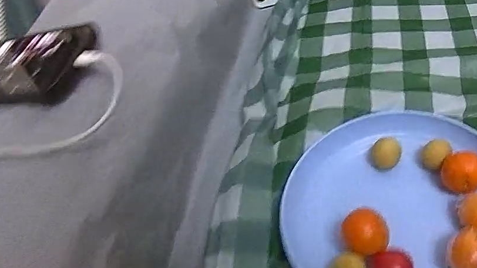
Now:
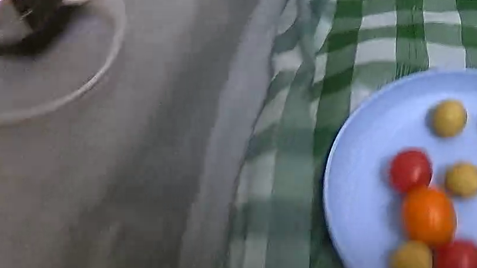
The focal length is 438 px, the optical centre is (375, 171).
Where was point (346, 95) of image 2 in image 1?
[302, 137]
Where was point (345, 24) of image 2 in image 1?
[305, 79]
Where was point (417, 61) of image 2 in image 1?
[361, 106]
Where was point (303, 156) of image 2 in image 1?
[265, 188]
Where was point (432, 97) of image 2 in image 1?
[373, 135]
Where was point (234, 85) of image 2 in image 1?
[212, 132]
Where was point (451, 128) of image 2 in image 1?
[387, 160]
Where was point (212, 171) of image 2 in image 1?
[194, 203]
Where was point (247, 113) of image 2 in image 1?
[223, 155]
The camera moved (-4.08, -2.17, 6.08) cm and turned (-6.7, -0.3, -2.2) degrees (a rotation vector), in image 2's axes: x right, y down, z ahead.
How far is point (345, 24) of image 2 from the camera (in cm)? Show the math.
Same point in image 1: (305, 79)
Lens distortion: too large to triangulate
Depth by eye ≈ 38.2 cm
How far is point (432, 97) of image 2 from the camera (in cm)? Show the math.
Same point in image 1: (373, 135)
Lens distortion: small
With the camera's turn undone = (373, 135) rotated by (6.7, 0.3, 2.2) degrees = (378, 83)
Shift in x = 378 − 432 = -54 px
Pixels from centre = 378 − 375 = 3 px
Depth = (focal length × move right − pixels from centre × move ahead) / shift = (438 × (-4.08) − 3 × 6.08) / (-54) = (-1787.04 − 18.24) / (-54) = -1805.28 / (-54) = 33.4 cm
